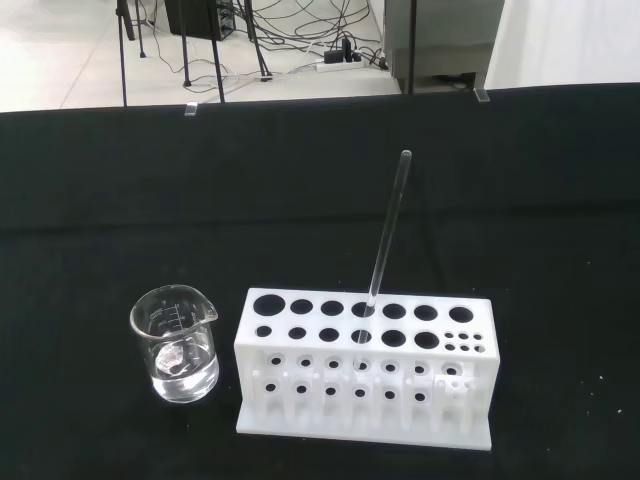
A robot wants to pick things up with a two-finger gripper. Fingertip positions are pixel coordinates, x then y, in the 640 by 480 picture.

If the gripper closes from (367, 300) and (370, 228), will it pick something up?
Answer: Yes

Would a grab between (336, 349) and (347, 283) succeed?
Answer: No

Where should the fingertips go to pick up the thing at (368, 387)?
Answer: [[378, 177], [406, 204]]

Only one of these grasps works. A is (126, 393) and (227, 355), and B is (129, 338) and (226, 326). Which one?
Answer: B

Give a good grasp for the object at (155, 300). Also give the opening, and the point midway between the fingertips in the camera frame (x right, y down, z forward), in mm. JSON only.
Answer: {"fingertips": [[127, 344], [224, 316]], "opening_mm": 90, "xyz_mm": [-135, 83, 568]}

